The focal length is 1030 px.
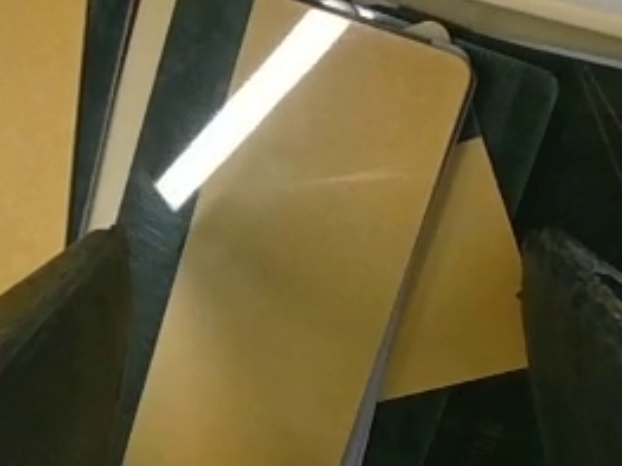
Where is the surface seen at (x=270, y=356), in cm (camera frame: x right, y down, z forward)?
(-0.6, 1.9, 16.3)

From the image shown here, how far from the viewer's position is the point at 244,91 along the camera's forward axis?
6.12 inches

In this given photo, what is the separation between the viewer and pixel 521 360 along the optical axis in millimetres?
158

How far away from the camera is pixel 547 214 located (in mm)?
152

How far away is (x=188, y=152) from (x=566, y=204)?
0.058m

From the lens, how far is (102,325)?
0.438 ft

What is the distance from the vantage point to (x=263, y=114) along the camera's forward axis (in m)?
0.155

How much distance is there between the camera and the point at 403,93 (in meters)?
0.149

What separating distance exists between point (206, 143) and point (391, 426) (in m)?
0.053

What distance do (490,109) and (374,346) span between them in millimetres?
40

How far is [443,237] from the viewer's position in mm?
155

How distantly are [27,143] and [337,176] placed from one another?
0.052 meters

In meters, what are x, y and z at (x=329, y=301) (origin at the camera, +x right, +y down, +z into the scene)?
(0.003, 0.010, 0.159)

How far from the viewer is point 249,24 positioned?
6.02 inches

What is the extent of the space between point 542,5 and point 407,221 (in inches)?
1.48

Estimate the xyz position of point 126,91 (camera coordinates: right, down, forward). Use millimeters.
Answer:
(-29, -23, 161)

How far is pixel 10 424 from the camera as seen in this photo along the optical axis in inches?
3.83

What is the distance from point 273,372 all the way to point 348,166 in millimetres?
35
